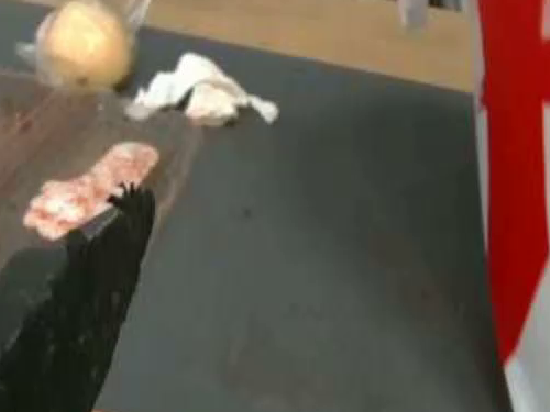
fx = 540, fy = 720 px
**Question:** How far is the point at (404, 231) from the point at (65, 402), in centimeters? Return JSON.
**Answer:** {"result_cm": 31.7}

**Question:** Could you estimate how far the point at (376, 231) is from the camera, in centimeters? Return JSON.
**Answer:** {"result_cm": 38.1}

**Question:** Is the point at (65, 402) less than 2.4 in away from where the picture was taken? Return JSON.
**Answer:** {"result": false}

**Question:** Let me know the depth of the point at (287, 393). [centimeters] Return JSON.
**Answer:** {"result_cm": 28.5}

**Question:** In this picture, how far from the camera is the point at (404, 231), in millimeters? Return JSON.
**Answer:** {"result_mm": 381}

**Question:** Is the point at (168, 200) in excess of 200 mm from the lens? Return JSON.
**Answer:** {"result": true}

